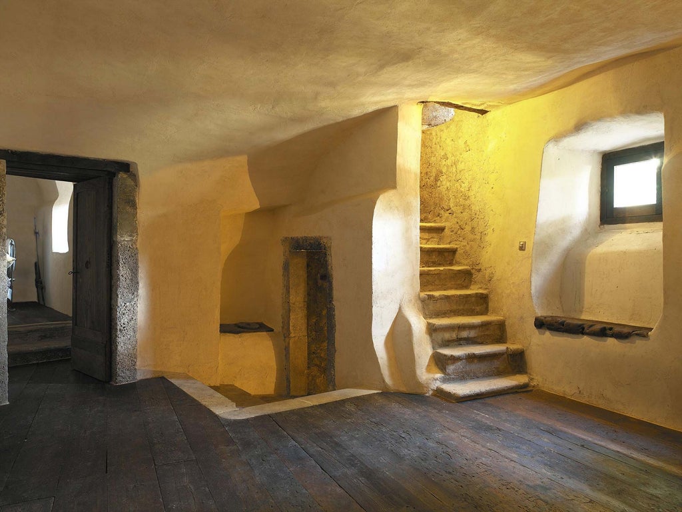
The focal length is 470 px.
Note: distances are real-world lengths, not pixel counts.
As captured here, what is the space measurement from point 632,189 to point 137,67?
3.65 metres

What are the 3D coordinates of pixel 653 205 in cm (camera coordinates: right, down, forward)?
(234, -38, 354)

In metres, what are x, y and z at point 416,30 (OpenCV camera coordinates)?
(0.39, -1.18, 2.46)

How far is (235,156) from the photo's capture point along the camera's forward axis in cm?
426

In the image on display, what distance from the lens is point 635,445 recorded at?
8.64 ft

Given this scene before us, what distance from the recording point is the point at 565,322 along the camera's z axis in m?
3.53

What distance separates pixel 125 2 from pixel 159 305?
2.75 m

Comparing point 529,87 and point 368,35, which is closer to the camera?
point 368,35

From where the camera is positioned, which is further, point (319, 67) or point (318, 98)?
point (318, 98)

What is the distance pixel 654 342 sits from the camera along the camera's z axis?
2967mm

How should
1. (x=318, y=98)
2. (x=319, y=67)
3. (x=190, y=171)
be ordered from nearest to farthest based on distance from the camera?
1. (x=319, y=67)
2. (x=318, y=98)
3. (x=190, y=171)

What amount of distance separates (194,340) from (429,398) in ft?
7.48

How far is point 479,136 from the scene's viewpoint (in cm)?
441

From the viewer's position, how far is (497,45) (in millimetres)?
2676

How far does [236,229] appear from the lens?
5.98 meters

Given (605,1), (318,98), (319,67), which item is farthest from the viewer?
(318,98)

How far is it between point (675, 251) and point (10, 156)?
4.64 m

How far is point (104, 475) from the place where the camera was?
7.56ft

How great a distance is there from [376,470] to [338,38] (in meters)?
2.26

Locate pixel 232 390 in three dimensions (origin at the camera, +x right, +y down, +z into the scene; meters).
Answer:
(-1.11, 1.37, 4.80)

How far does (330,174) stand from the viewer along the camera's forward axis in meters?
4.61

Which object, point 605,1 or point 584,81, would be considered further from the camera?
point 584,81

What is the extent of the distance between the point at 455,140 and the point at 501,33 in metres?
2.27
